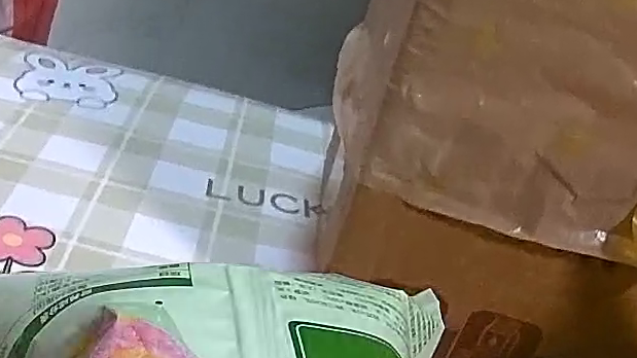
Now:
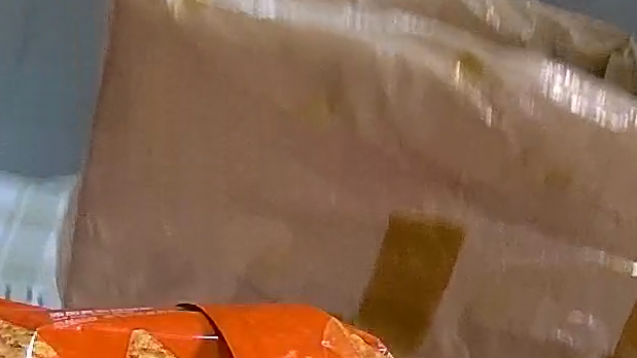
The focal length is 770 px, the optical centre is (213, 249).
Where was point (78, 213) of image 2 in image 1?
[391, 78]
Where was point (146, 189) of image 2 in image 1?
[467, 57]
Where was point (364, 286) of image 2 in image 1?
out of view
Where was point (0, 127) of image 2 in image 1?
[162, 68]
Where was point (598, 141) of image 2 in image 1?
out of view
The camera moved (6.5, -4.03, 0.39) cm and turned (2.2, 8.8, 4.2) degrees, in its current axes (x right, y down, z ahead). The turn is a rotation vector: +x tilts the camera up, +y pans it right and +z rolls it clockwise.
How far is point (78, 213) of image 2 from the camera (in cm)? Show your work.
In image 1: (391, 78)
Lens distortion: too large to triangulate
Depth by eye: about 26.4 cm
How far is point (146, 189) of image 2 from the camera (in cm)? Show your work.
In image 1: (467, 57)
Lens distortion: too large to triangulate
Depth by eye: about 25.3 cm
